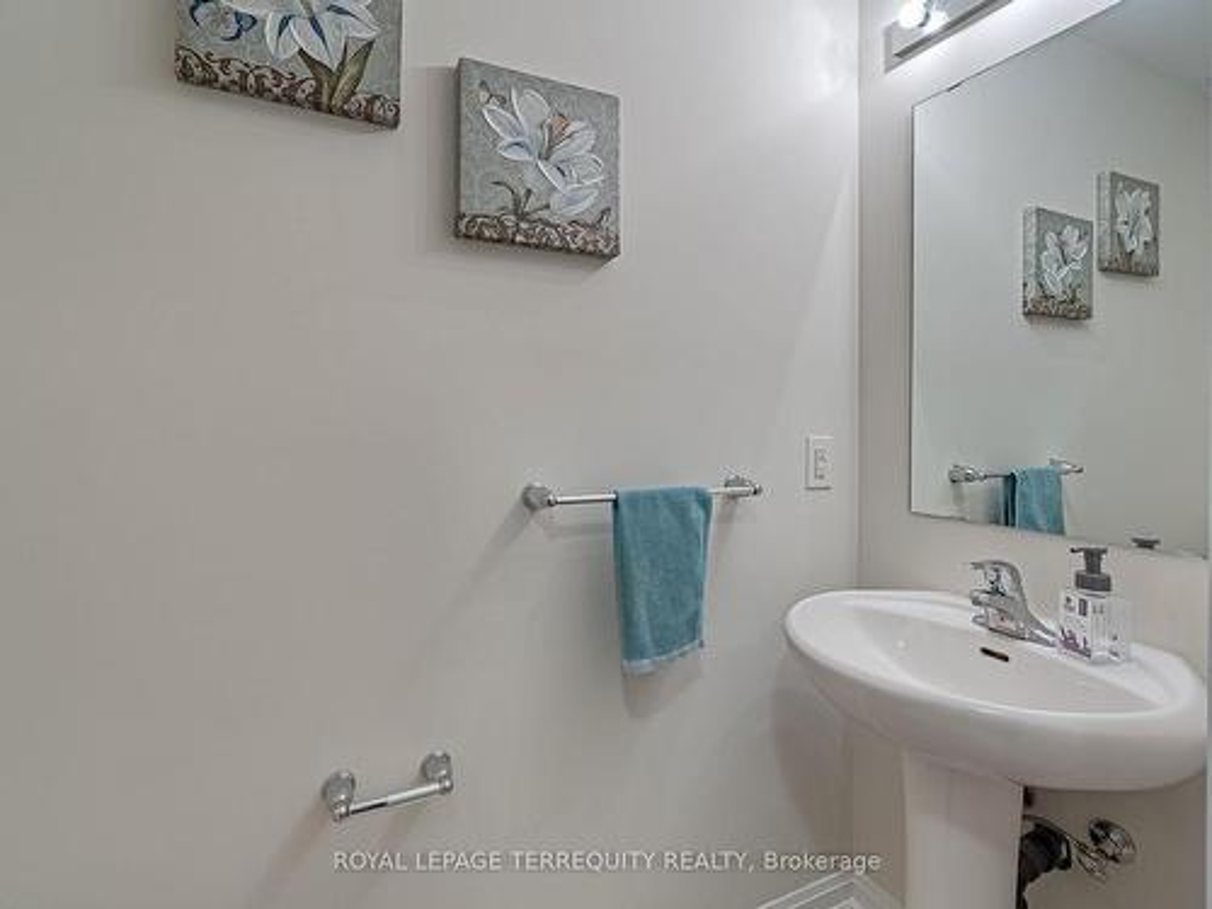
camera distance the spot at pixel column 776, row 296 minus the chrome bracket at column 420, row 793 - 0.36 m.
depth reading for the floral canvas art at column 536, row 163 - 1.20 m.
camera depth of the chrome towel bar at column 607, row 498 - 1.22 m.
